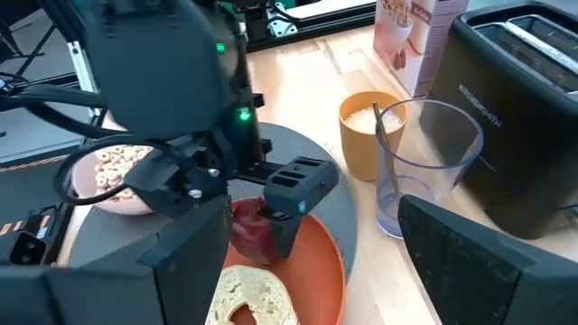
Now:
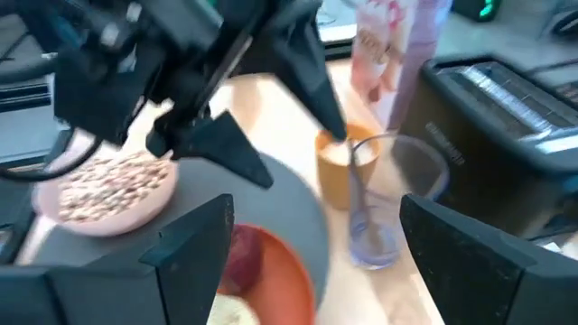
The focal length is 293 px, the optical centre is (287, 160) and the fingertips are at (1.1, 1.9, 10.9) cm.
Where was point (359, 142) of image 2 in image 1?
[384, 110]
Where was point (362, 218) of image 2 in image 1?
[390, 188]
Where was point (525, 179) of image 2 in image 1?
[575, 138]
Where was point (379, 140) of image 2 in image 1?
[407, 106]
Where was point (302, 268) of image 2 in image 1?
[331, 239]
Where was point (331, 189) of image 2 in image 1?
[357, 159]
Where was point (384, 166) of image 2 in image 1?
[412, 134]
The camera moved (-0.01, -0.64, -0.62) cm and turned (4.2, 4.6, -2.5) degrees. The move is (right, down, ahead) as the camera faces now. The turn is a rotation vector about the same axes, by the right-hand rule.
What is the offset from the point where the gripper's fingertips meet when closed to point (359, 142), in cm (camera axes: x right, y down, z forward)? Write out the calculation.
Match in image 1: (384, 110)
Lens distortion: small
With the camera's turn undone = (384, 110) rotated by (-4.2, -4.6, 2.5) degrees = (359, 136)
Disparity in y = 136 − 142 = -6 px, too small to triangulate
Depth ≈ 28.7 cm
Right of the camera = (x − centre x) × depth ÷ focal length = (359 − 287) × 28.7 ÷ 293 = 7.1 cm
Down from the camera = (y − centre y) × depth ÷ focal length = (142 − 160) × 28.7 ÷ 293 = -1.8 cm
From the fingertips = (right, down, depth) − fingertips = (7.1, -1.8, 28.7) − (1.1, 1.9, 10.9) = (6.0, -3.7, 17.8) cm
Between the fingers? no
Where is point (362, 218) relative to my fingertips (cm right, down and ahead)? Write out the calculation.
Match in image 1: (390, 188)
Lens distortion: small
With the camera's turn undone = (390, 188) rotated by (-4.2, -4.6, 2.5) degrees = (363, 213)
Disparity in y = 213 − 218 = -5 px, too small to triangulate
Depth ≈ 28.0 cm
Right of the camera = (x − centre x) × depth ÷ focal length = (362 − 287) × 28.0 ÷ 293 = 7.2 cm
Down from the camera = (y − centre y) × depth ÷ focal length = (218 − 160) × 28.0 ÷ 293 = 5.5 cm
From the fingertips = (right, down, depth) − fingertips = (7.2, 5.5, 28.0) − (1.1, 1.9, 10.9) = (6.1, 3.6, 17.1) cm
Between the fingers? no
